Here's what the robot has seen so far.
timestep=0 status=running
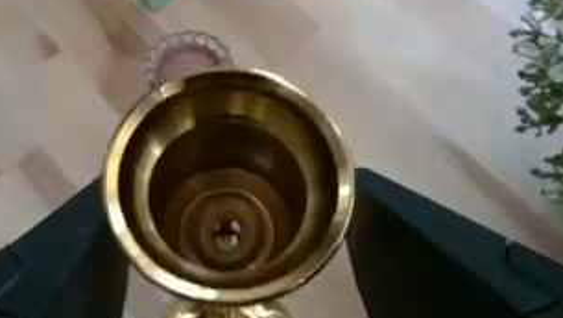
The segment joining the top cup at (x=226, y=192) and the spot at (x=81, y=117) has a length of 25.4 cm.
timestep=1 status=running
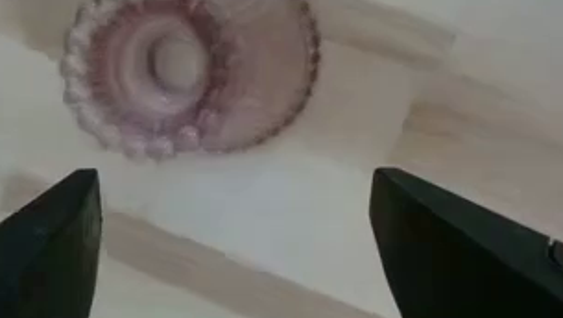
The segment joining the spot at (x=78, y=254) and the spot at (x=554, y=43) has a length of 16.9 cm.
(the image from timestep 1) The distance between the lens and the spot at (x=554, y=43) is 20.0 cm.
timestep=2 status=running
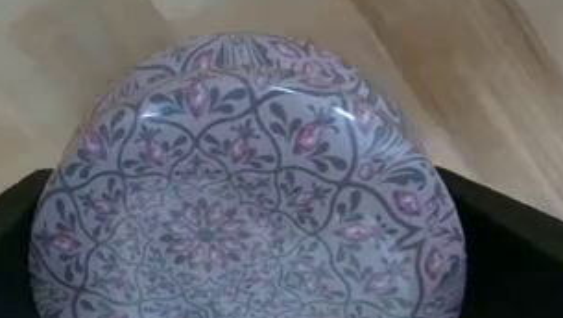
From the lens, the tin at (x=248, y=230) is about 7.9 cm away.
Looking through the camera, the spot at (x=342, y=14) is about 11.4 cm away.
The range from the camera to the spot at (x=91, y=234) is 7.9 cm.
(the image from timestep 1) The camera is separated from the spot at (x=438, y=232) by 8.8 cm.
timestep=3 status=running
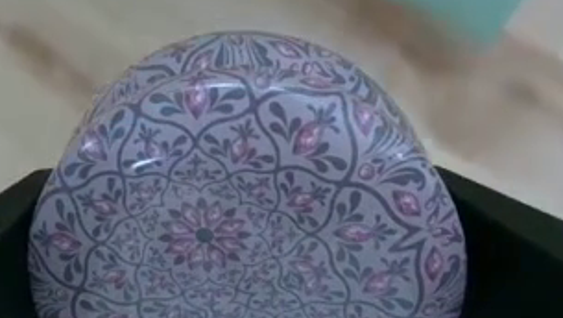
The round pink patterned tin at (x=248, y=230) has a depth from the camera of 7.9 cm.
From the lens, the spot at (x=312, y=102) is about 7.5 cm away.
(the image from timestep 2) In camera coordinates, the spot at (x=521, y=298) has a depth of 8.3 cm.
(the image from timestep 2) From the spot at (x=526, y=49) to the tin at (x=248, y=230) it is 6.9 cm.
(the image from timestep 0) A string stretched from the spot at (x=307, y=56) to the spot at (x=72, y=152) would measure 14.9 cm.
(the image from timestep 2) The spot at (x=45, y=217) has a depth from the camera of 7.9 cm.
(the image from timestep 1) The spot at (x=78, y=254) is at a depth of 8.6 cm.
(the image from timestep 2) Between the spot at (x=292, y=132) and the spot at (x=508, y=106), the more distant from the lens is the spot at (x=508, y=106).
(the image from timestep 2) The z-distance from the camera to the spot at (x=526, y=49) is 11.7 cm.
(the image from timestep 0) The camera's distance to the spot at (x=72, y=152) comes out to 32.8 cm.
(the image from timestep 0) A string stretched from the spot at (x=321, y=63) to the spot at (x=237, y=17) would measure 6.1 cm.
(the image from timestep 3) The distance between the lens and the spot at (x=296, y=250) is 8.0 cm.
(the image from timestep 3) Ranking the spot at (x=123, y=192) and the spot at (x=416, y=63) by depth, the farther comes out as the spot at (x=416, y=63).
